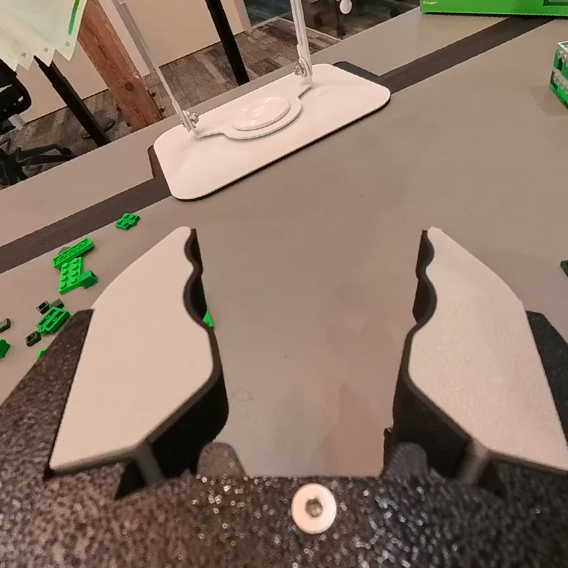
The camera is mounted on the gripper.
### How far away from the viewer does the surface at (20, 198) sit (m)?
It's roughly 0.43 m from the lens.

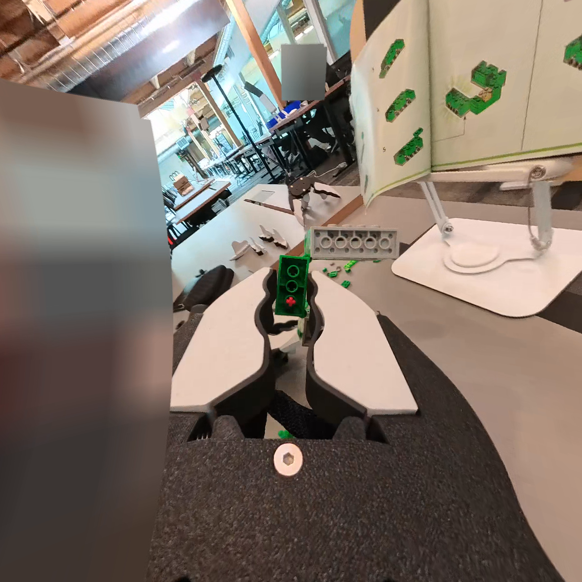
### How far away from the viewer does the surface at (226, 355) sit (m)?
It's roughly 0.08 m from the lens.

